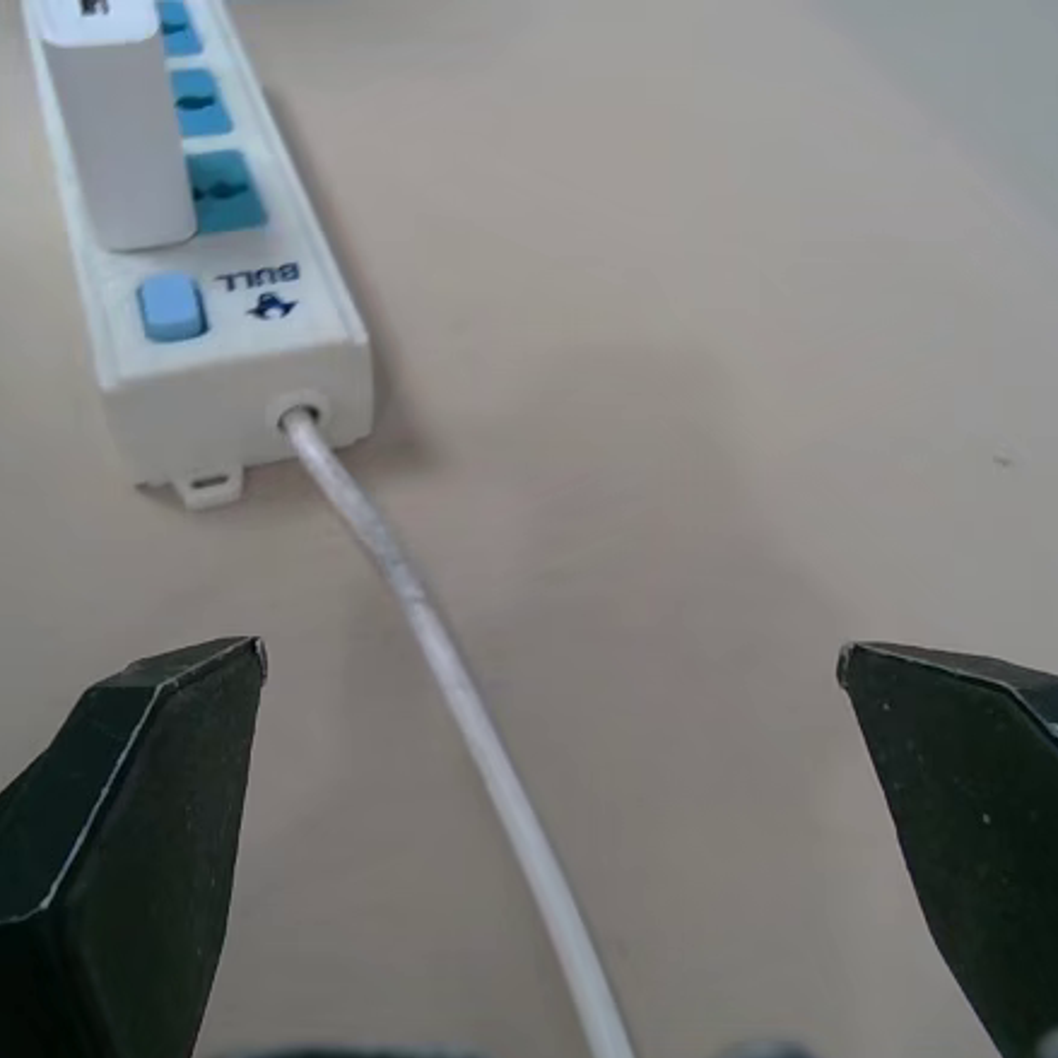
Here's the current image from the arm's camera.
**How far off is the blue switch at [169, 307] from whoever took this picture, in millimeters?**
198

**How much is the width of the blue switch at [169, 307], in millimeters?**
13

